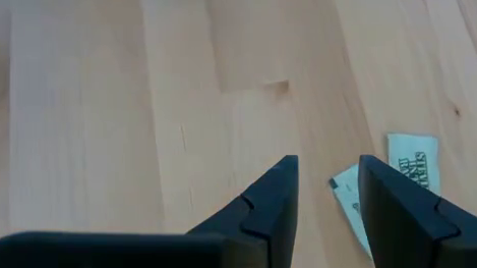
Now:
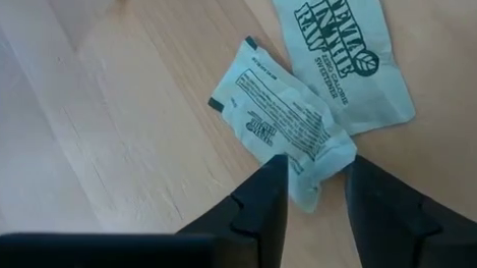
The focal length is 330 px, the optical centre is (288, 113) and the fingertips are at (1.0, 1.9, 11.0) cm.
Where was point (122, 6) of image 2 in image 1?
[283, 92]
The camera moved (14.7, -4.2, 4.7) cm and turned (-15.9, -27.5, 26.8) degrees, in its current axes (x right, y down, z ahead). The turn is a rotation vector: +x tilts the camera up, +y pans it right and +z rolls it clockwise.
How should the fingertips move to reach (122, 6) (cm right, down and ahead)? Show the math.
In image 1: (283, 92)
Lens distortion: small
Corrected for the turn = (283, 92) rotated by (15.9, 27.5, -26.8) degrees = (417, -46)
Disparity in x = 417 - 122 = 295 px
Pixels from centre = 417 - 288 = 129 px
Depth = (focal length · move right - pixels from centre · move ahead) / disparity = (330 · 14.7 - 129 · 4.7) / 295 = (4851 - 606.3) / 295 = 4244.7 / 295 = 14.4 cm
Right of the camera = (x - centre x) · depth / focal length = (122 - 288) · 14.4 / 330 = -7.2 cm
Down from the camera = (y - centre y) · depth / focal length = (6 - 113) · 14.4 / 330 = -4.7 cm
From the fingertips = (right, down, depth) - fingertips = (-7.2, -4.7, 14.4) - (1.0, 1.9, 11.0) = (-8.2, -6.6, 3.4) cm
Between the fingers? no
